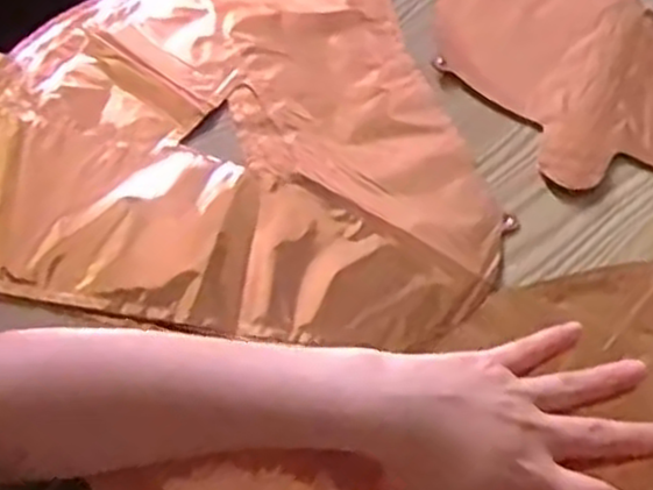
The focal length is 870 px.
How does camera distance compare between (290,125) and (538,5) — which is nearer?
(290,125)

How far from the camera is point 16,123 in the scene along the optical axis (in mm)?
544

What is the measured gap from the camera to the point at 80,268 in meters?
0.50

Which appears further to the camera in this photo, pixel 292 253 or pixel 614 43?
pixel 614 43

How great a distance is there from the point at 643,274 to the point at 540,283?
2.38 inches

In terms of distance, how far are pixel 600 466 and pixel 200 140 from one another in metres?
0.29

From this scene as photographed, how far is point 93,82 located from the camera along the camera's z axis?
0.57 meters

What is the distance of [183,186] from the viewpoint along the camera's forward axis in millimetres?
520

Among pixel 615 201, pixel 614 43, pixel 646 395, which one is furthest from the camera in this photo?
pixel 614 43

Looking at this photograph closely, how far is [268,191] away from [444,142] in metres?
0.12

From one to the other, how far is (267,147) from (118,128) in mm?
96

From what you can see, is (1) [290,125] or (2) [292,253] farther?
(1) [290,125]

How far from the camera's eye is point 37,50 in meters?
0.57

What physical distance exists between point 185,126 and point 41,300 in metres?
0.14

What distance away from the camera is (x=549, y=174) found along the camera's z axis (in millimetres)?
540

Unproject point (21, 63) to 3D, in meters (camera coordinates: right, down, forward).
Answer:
(-0.203, -0.121, 0.560)

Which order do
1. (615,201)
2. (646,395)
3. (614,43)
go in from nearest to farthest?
(646,395), (615,201), (614,43)

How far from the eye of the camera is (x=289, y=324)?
48.8 centimetres

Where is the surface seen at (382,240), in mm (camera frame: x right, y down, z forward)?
(32, -3, 511)

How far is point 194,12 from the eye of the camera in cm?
59.4

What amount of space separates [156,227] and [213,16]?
0.569ft

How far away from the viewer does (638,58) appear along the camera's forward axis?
587 millimetres

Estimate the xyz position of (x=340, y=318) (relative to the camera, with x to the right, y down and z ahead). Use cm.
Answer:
(0.7, 4.1, 49.4)
